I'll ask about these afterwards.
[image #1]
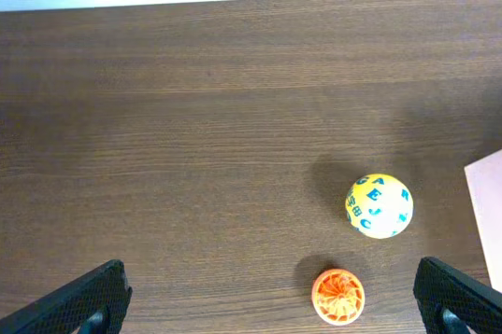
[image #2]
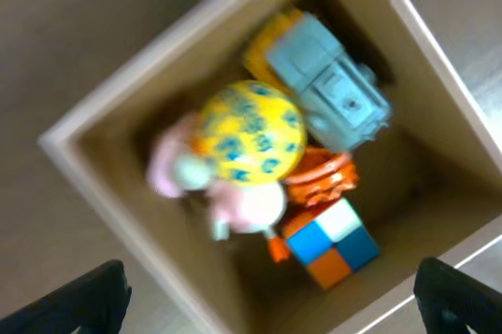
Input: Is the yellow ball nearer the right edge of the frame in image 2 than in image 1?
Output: No.
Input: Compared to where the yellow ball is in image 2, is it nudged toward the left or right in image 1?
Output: Right.
